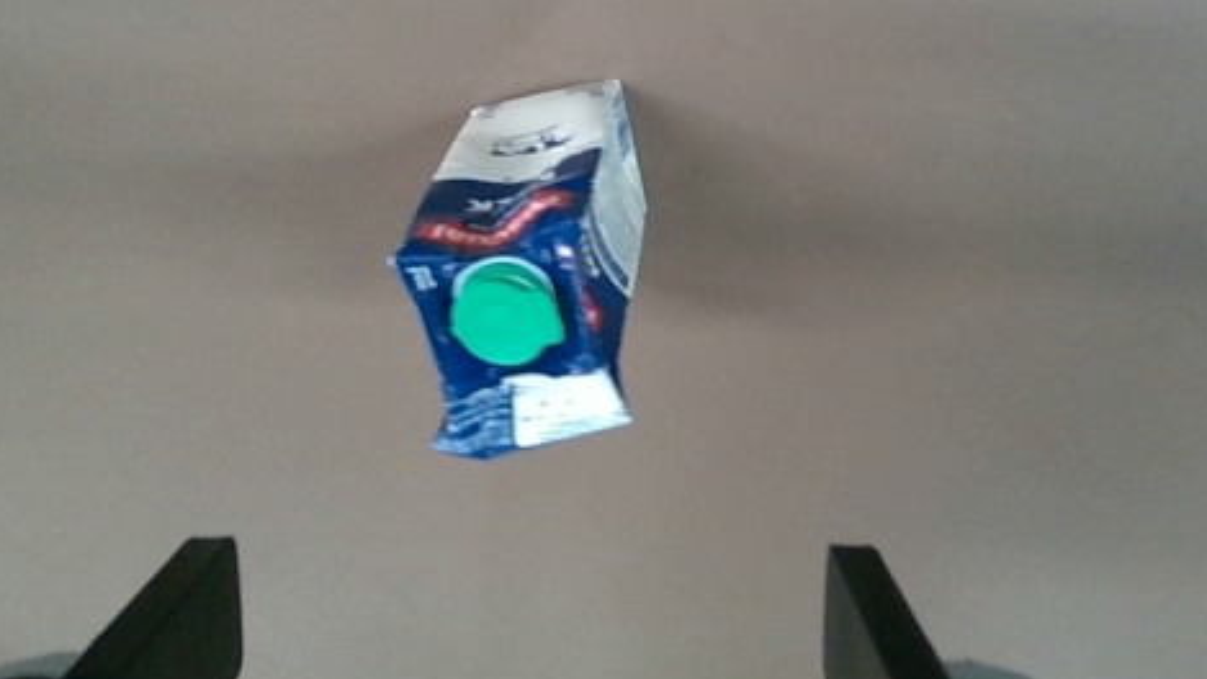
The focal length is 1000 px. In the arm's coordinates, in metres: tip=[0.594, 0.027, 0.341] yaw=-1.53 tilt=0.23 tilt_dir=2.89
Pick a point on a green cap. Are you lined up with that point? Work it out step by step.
Green cap: pixel (508, 320)
Where the gripper would land: (623, 112)
Error right in the picture: about -0.030 m
Error up in the picture: about -0.029 m
Picture right, in the arm's axes = (cos(yaw), sin(yaw)) = (cos(-1.53), sin(-1.53)) = (0.041, -0.999)
Picture up, in the arm's axes = (-sin(yaw), cos(yaw)) = (0.999, 0.041)
Move = error right * picture right + error up * picture up = -0.030 * (0.041, -0.999) + (-0.029) * (0.999, 0.041) = (-0.030, 0.029) m
New position = tip + move = (0.594, 0.027) + (-0.030, 0.029) = (0.564, 0.056) m
Length of the move = sqrt((-0.030)^2 + 0.029^2) = 0.042 m
Lined up (within 0.02 m)? 0.042 >= 0.02, so no
